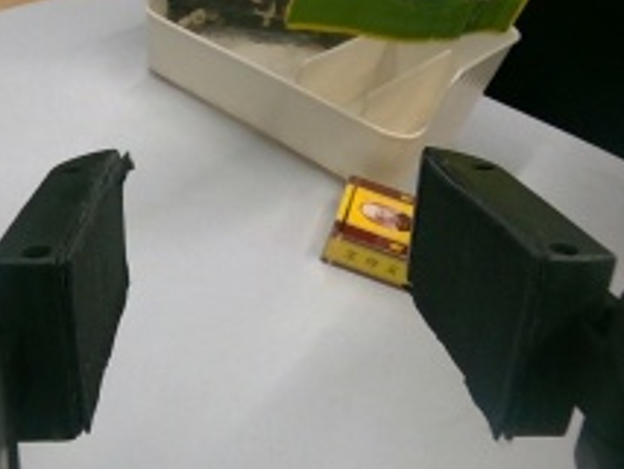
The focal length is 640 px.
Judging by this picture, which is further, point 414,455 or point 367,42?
point 367,42

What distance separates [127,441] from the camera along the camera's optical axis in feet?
0.811

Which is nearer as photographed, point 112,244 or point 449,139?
point 112,244

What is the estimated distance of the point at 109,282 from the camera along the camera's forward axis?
96 mm

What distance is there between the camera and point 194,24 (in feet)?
1.477

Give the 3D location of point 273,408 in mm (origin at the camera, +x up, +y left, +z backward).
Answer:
(-76, 17, -280)

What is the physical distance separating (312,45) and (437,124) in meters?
0.135

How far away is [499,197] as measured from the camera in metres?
0.097

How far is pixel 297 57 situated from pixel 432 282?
0.395m

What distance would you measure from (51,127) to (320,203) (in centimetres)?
17.8

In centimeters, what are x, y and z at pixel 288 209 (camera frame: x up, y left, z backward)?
(1.5, 1.5, -38.9)

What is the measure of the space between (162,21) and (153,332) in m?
0.237

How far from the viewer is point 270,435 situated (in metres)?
0.269

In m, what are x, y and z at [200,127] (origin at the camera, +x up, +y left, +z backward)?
(0.074, 0.077, -0.432)

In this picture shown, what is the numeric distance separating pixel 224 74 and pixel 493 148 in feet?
0.736

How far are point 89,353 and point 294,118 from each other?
1.108ft

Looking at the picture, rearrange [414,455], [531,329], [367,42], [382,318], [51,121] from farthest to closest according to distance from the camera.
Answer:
[367,42], [51,121], [382,318], [414,455], [531,329]

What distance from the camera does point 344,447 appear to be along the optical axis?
0.905 feet

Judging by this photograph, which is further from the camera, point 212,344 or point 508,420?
point 212,344

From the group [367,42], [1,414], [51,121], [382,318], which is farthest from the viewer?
[367,42]

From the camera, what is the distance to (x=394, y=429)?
11.45 inches

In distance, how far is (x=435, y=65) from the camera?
45.0cm

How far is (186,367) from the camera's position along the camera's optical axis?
0.924ft
